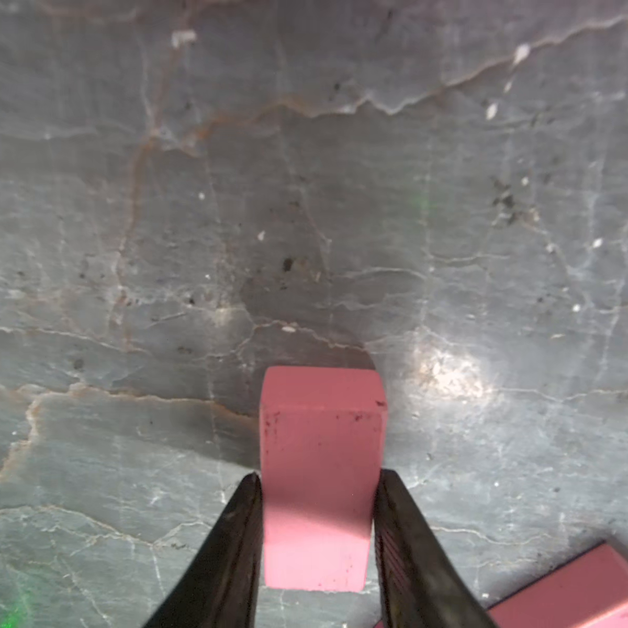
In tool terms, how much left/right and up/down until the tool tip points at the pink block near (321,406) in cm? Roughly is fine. 0 centimetres right and 3 centimetres up.
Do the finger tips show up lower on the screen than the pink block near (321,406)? Yes.
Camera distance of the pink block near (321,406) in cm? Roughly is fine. ~8 centimetres.
